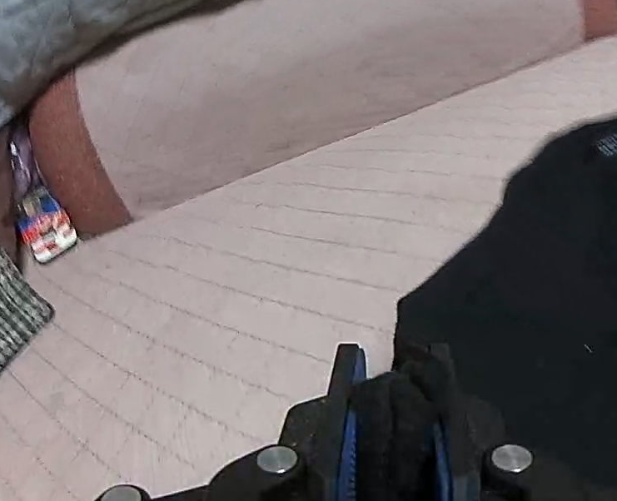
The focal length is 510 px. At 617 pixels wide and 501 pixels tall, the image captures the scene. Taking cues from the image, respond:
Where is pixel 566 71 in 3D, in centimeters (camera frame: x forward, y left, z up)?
(53.8, -30.6, 21.6)

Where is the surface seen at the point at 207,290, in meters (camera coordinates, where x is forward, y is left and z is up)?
(0.427, 0.085, -0.033)

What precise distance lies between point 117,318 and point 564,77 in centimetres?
54.4

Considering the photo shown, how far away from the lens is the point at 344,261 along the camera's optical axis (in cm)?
40.0

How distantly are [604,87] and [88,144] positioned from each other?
58.5 centimetres

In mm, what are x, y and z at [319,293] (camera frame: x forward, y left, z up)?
(381, -8, -32)

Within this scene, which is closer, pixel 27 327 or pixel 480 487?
pixel 480 487

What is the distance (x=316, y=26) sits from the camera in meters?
0.53

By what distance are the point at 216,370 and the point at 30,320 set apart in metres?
0.24

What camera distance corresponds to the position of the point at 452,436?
0.08 m

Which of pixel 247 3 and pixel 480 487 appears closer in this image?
pixel 480 487

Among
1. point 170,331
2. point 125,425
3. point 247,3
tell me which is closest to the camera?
point 125,425

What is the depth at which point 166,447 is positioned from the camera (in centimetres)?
31.5

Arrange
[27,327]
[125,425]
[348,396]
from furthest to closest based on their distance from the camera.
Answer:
[27,327] > [125,425] > [348,396]

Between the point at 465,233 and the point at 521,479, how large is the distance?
326mm

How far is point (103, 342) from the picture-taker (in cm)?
41.5

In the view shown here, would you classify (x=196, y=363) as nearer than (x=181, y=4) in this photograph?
Yes

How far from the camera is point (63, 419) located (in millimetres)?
359

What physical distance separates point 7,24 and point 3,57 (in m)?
0.04

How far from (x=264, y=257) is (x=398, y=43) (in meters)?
0.29

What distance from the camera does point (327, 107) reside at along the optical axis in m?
0.56

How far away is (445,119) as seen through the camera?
1.749 ft

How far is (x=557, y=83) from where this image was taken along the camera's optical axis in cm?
51.9
